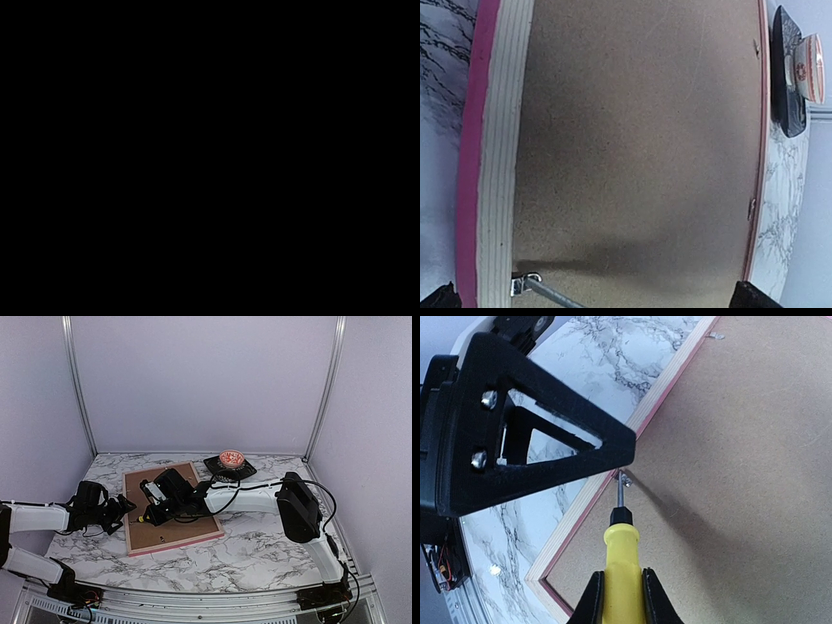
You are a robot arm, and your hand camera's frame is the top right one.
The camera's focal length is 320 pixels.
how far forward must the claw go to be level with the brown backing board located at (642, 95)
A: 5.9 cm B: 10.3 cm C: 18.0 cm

B: 10.3 cm

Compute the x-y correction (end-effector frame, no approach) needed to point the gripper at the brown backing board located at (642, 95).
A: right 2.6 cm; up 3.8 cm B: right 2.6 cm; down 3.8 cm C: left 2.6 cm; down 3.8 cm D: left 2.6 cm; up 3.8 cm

A: right 2.6 cm; up 3.8 cm

